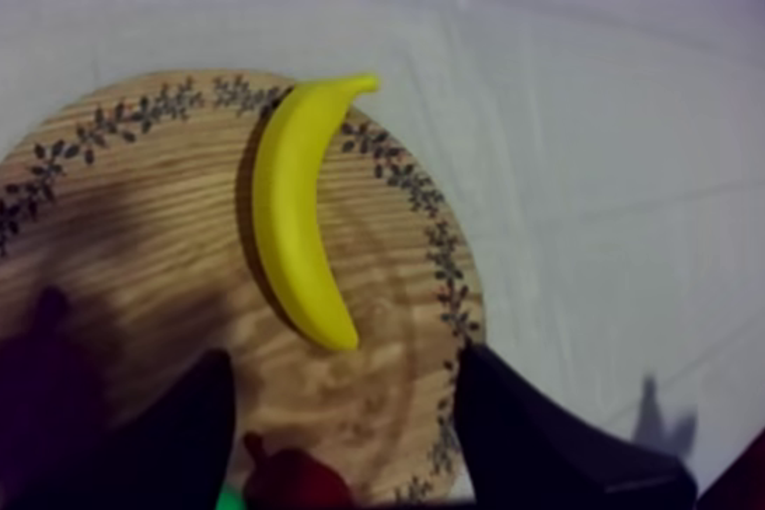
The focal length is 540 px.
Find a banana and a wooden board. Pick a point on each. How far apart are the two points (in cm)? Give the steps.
Banana: pixel (307, 115), depth ~ 27.6 cm
Wooden board: pixel (108, 216), depth ~ 26.7 cm
Difference across the image ~ 11.7 cm
Depth difference = 27.6 - 26.7 = 0.9 cm
Straight-line distance = sqrt(difference across the image**2 + depth difference**2) = sqrt(11.7**2 + 0.9**2) = 11.7 cm
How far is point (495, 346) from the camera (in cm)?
35.9
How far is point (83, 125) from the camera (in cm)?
25.6
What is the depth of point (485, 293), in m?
0.359
